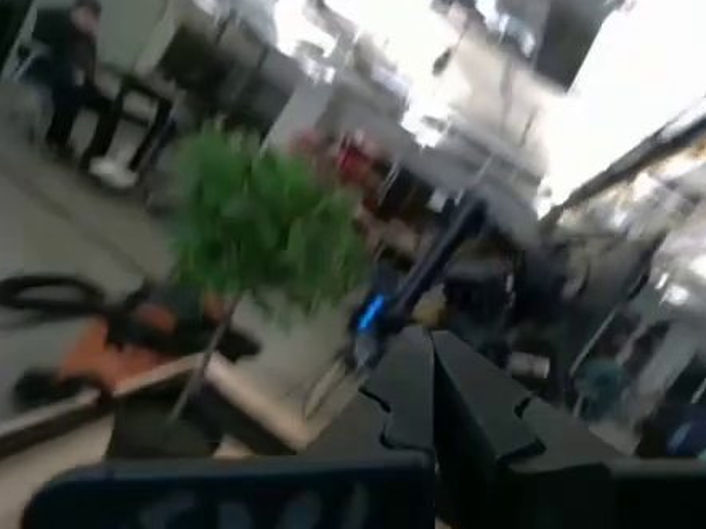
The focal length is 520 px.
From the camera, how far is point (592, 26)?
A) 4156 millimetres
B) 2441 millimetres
B

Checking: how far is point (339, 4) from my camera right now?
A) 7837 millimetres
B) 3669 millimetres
B

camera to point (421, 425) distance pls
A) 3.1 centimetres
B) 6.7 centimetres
B

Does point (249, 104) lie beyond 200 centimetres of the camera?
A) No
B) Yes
B

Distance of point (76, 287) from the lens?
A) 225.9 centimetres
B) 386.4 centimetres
A

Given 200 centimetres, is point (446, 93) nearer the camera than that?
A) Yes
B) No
B

